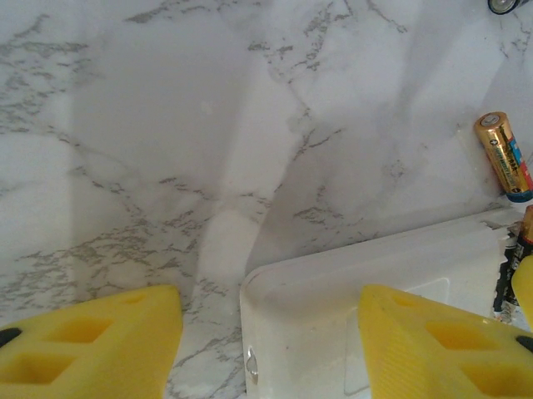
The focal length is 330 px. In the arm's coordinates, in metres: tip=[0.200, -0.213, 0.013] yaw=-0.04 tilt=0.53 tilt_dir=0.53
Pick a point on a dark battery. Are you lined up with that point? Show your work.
Dark battery: at (525, 241)
Spot straight below the gripper: (268, 299)
Offset right in the image ≈ 0.104 m
Offset up in the image ≈ 0.006 m
Image right, in the arm's axes = (cos(yaw), sin(yaw)) = (cos(-0.04), sin(-0.04)) = (0.999, -0.040)
Image up, in the arm's axes = (-sin(yaw), cos(yaw)) = (0.040, 0.999)
Move = offset right * image right + offset up * image up = 0.104 * (0.999, -0.040) + 0.006 * (0.040, 0.999) = (0.104, 0.002) m
Target = tip + move = (0.200, -0.213) + (0.104, 0.002) = (0.304, -0.211) m
Distance to move = sqrt(0.104^2 + 0.002^2) = 0.104 m
Lined up (within 0.02 m)? 0.104 >= 0.02, so no
